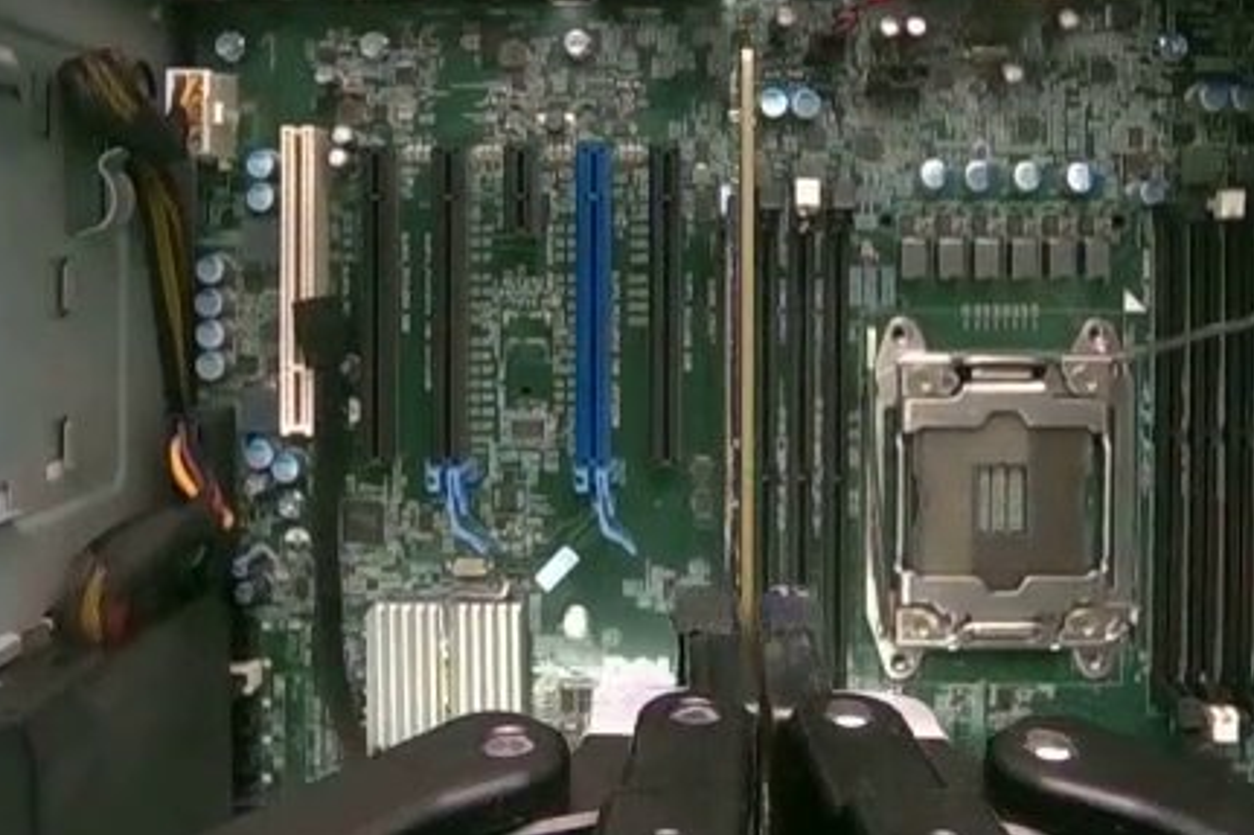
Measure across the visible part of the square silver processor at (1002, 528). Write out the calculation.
Real size ~ 8.2 cm
Edges: (1002, 356), (1002, 647)
Size in the image = 647 - 356 = 291 px
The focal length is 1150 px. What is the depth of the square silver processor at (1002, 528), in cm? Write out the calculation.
Distance from the camera = focal length * real size / size in the image = 1150 * 8.2 / 291 = 32.4 cm
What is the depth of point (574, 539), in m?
0.327
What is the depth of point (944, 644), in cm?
32.2
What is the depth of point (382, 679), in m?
0.319
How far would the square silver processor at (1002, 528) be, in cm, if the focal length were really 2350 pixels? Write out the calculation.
Distance from the camera = focal length * real size / size in the image = 2350 * 8.2 / 291 = 66.2 cm
